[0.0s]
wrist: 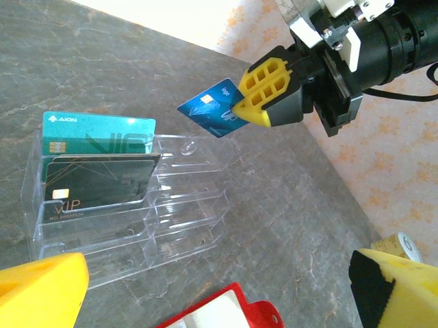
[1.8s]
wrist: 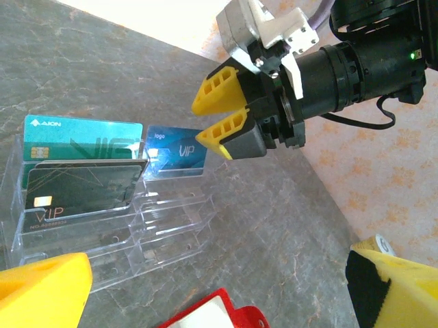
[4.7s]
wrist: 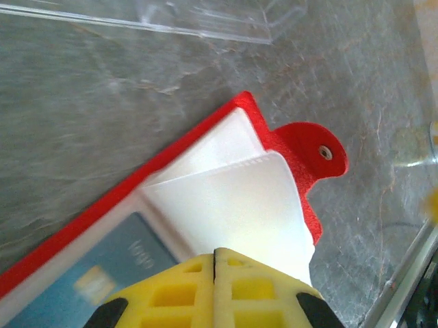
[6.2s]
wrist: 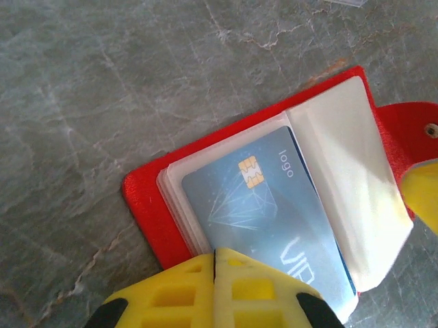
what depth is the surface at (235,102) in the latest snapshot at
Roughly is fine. about 12 centimeters
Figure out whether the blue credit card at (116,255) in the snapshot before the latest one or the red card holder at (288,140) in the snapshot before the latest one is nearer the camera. the blue credit card
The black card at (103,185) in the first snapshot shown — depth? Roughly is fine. about 22 centimeters
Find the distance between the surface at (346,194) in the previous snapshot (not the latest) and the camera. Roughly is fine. about 23 centimeters
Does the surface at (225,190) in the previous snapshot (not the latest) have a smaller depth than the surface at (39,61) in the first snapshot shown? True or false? true
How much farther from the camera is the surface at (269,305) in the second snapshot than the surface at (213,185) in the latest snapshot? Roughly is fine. 27 centimeters
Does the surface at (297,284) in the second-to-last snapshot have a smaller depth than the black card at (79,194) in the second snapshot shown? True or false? true
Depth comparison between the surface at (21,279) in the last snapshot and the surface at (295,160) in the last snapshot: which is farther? the surface at (295,160) in the last snapshot
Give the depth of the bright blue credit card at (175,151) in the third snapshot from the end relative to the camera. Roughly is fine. about 28 centimeters
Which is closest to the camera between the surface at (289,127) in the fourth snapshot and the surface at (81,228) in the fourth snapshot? the surface at (81,228) in the fourth snapshot
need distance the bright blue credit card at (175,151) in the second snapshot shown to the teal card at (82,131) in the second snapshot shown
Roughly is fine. about 10 centimeters
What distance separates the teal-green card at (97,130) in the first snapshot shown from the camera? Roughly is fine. about 22 centimeters
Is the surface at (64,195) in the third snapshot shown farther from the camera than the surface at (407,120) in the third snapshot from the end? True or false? false
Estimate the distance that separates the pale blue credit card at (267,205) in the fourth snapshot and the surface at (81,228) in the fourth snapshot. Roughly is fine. about 7 centimeters
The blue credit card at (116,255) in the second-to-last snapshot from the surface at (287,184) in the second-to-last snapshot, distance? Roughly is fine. about 10 centimeters
